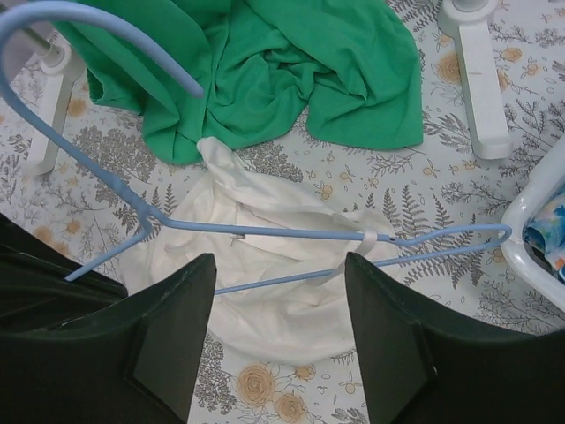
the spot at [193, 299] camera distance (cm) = 11.5
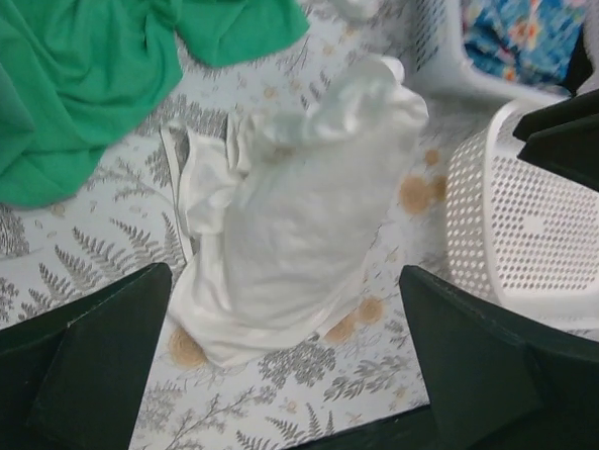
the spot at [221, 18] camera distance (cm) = 36.5
